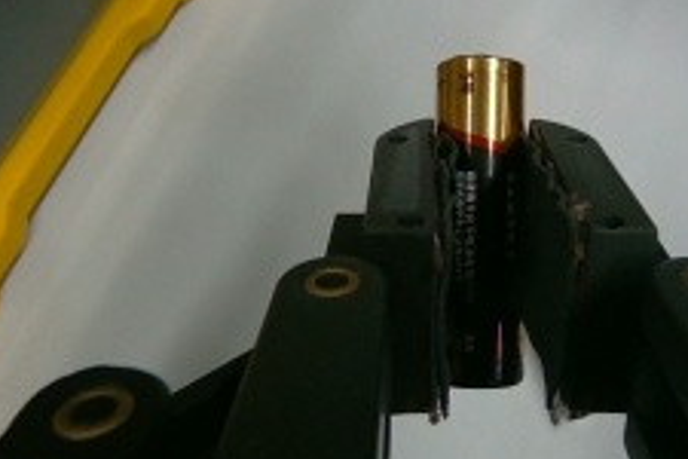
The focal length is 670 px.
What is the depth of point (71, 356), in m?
0.232
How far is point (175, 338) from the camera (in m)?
0.236
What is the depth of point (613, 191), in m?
0.076
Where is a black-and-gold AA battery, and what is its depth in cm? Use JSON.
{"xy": [478, 81], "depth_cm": 9.1}
